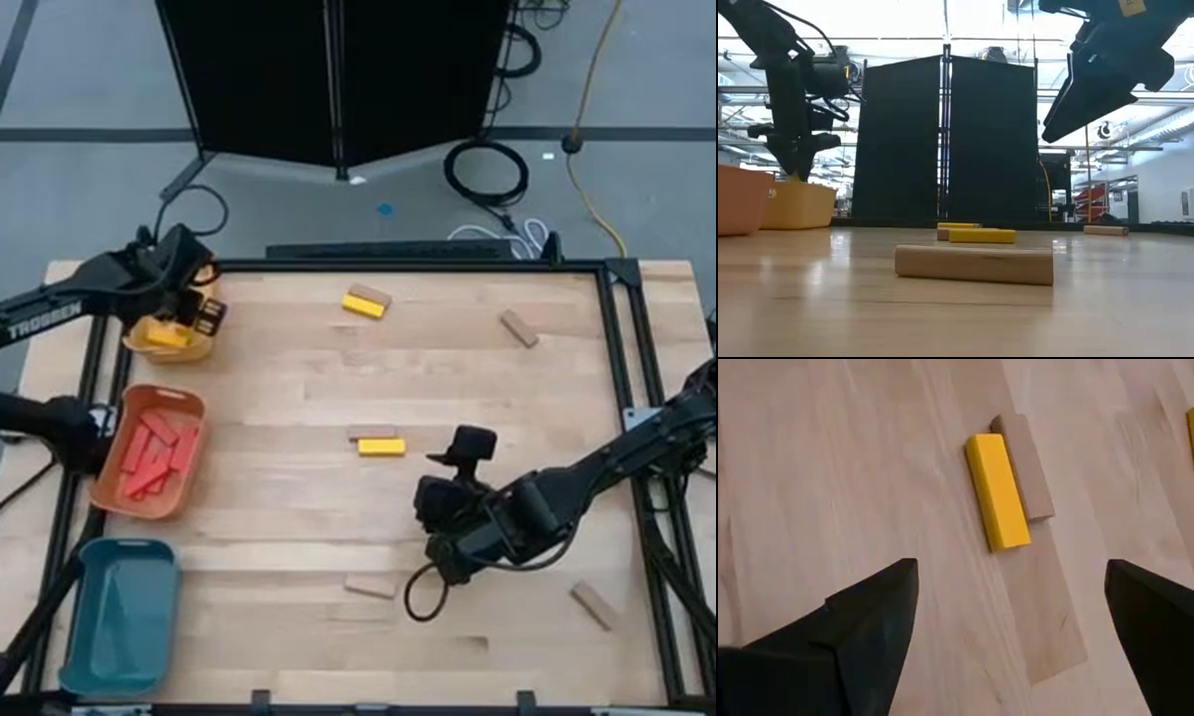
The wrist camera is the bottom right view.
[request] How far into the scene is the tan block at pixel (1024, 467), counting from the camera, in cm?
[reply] Depth: 25.6 cm.
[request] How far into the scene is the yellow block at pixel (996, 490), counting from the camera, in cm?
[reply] Depth: 23.8 cm.
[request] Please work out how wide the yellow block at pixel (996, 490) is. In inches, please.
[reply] Just about 1.0 in.
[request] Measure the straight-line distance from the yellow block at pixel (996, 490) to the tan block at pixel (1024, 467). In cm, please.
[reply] Best guess: 3.1 cm.
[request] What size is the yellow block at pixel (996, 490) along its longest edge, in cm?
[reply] I make the yellow block at pixel (996, 490) about 7.5 cm.
